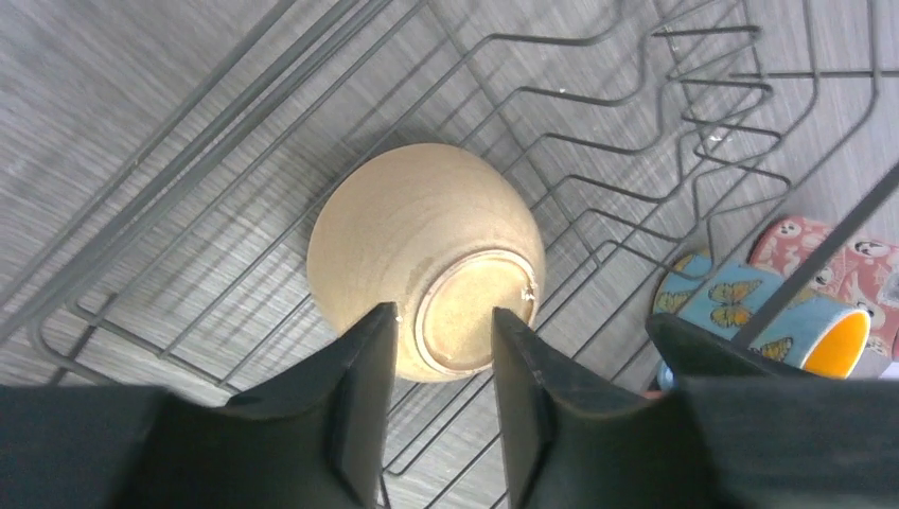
Sorting detections by x ascending, would the rack at (613, 103) come after or before an object sitting exactly at the image centre?
after

Is the rack at (613, 103) most distant from the left or right edge of the photo?
left

